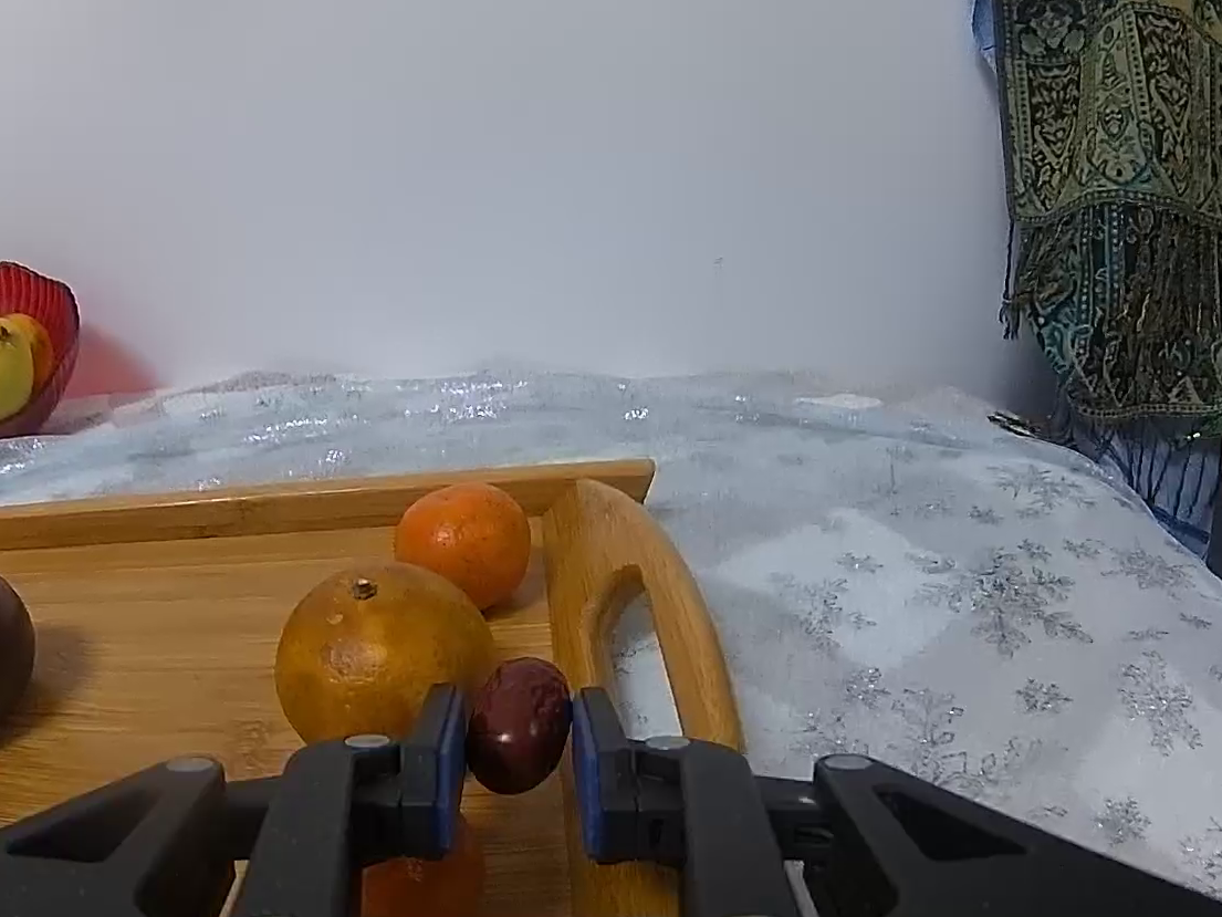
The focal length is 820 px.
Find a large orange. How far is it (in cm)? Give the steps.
Pixel: (463, 530)
Edge pixels: (413, 503), (526, 569)
Size in the image = √((526 − 413)² + (569 − 503)²) = 131 px
True size ≈ 4.0 cm
Depth = focal length × true size / size in the image = 820 × 4.0 / 131 = 25.0 cm
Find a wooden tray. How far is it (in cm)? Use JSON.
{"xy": [156, 604], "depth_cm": 26.8}
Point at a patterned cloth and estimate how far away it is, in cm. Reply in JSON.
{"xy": [1146, 215], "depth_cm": 37.1}
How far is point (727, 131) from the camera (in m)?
0.528
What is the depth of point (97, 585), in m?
0.280
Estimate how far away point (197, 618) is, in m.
0.259
